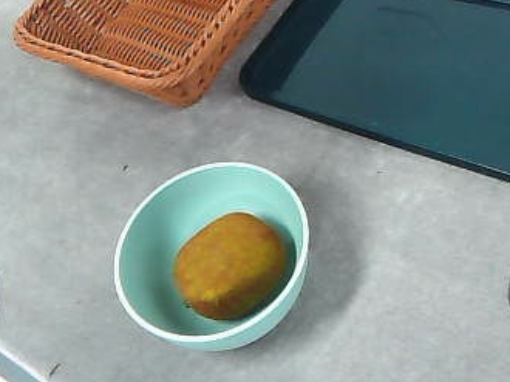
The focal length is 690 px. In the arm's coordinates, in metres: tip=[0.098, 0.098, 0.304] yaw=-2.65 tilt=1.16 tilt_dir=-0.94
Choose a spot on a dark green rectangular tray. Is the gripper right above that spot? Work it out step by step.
Dark green rectangular tray: at (496, 84)
Where the gripper would land: below the image
Gap right in the image: about 0.099 m
Gap up in the image: about 0.301 m
Image right, in the arm's axes = (cos(yaw), sin(yaw)) = (cos(-2.65), sin(-2.65)) = (-0.882, -0.472)
Image up, in the arm's axes = (-sin(yaw), cos(yaw)) = (0.472, -0.882)
Move = gap right * image right + gap up * image up = 0.099 * (-0.882, -0.472) + 0.301 * (0.472, -0.882) = (0.055, -0.312) m
New position = tip + move = (0.098, 0.098) + (0.055, -0.312) = (0.153, -0.214) m
Length of the move = sqrt(0.055^2 + (-0.312)^2) = 0.317 m
Lined up (within 0.02 m)? 0.317 >= 0.02, so no
